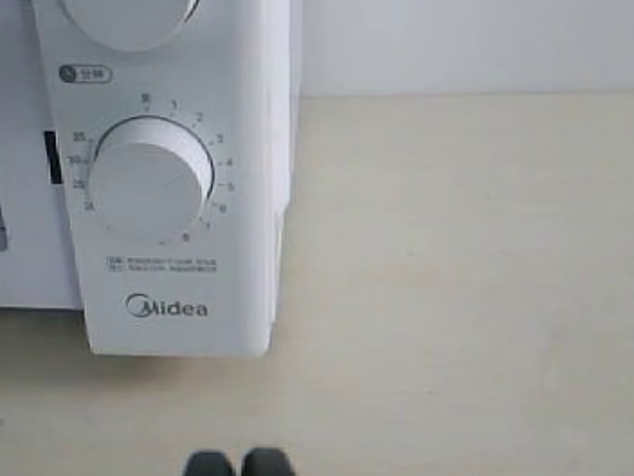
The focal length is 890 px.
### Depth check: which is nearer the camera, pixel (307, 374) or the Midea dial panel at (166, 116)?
The Midea dial panel at (166, 116).

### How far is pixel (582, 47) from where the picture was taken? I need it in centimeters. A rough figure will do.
65 cm.

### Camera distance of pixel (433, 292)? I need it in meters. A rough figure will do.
0.46 m.

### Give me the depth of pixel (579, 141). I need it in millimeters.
612 mm.

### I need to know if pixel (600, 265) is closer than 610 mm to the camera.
Yes.

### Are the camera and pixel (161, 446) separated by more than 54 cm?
No.

